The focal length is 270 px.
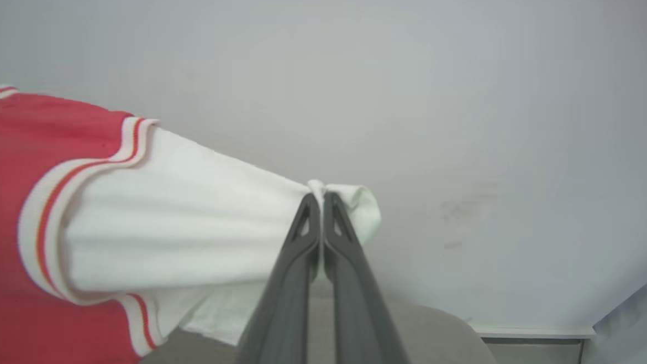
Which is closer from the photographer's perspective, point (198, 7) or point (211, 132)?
point (198, 7)

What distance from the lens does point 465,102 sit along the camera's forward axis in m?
0.369

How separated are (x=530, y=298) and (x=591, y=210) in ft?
0.829

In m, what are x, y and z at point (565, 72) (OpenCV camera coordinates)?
(0.320, -0.145, 0.349)

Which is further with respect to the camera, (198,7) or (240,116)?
(240,116)

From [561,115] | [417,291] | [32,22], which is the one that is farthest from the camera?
[417,291]

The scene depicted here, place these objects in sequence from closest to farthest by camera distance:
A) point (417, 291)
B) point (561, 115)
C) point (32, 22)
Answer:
point (32, 22)
point (561, 115)
point (417, 291)

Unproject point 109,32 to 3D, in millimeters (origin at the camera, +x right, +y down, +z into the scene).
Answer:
(-257, -179, 308)

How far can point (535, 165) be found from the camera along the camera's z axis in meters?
0.425

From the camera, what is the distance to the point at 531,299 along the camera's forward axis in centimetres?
60.6

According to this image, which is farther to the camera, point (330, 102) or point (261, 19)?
point (330, 102)

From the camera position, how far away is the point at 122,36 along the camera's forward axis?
31.1 cm

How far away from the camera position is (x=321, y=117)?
1.228 ft

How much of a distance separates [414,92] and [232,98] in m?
0.241

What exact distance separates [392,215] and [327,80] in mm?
251

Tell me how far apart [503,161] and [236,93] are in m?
0.410

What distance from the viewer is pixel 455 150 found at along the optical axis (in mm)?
407

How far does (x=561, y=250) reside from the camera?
1.720 feet

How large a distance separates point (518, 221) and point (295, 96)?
44.9 cm

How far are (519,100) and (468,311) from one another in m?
0.491

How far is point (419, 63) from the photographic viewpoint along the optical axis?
0.341 m

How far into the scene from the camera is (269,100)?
1.179ft

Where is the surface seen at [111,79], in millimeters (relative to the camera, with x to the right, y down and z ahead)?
(-274, -133, 336)
